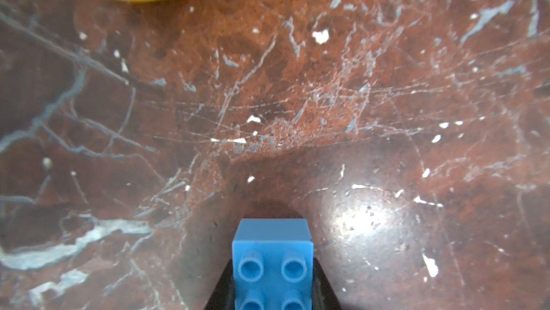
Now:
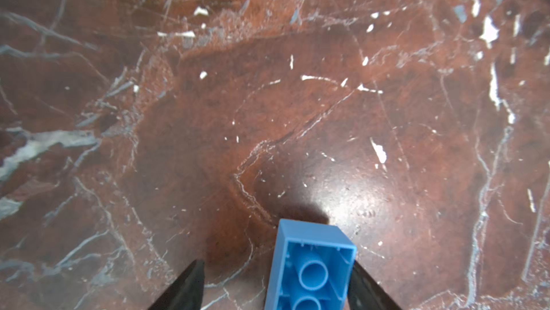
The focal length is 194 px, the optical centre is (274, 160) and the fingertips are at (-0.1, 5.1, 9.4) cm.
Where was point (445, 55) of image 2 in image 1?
[527, 170]
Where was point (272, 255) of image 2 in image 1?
out of view
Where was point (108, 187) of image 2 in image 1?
[157, 270]
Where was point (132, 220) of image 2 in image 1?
[176, 301]
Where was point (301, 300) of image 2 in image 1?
out of view
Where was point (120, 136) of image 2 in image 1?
[171, 228]
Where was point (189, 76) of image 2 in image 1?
[237, 179]
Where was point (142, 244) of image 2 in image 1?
out of view
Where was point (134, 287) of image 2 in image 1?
out of view
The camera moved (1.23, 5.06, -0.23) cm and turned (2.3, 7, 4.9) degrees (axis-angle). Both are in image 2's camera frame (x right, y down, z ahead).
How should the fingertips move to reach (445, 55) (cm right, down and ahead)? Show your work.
Same point in image 1: (527, 170)
Lens distortion: small
Corrected for the turn = (527, 170) rotated by (-2.3, -7, -4.9) degrees = (472, 158)
Parallax in y = 158 - 55 = 103 px
Pixels from centre = 158 - 160 = -2 px
Depth = (focal length × move down - pixels from centre × move ahead) / parallax = (194 × 5.06 - (-2) × (-0.23)) / 103 = (981.64 - 0.46) / 103 = 981.18 / 103 = 9.5 cm
Right of the camera ≈ 8.4 cm
Down from the camera ≈ -4.8 cm
Offset = (right, down, depth) - fingertips = (8.4, -4.8, 9.5) - (-0.1, 5.1, 9.4) = (8.5, -9.9, 0.1) cm
Is that point where the fingertips would close? no
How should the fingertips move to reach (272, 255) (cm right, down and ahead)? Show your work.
Same point in image 1: out of view, so can't triangulate
Depth ≈ 10.5 cm
Right of the camera ≈ -0.1 cm
Down from the camera ≈ 4.8 cm
Offset = (right, down, depth) - fingertips = (-0.1, 4.8, 10.5) - (-0.1, 5.1, 9.4) = (0.0, -0.3, 1.1) cm
Is that point where the fingertips would close? maybe
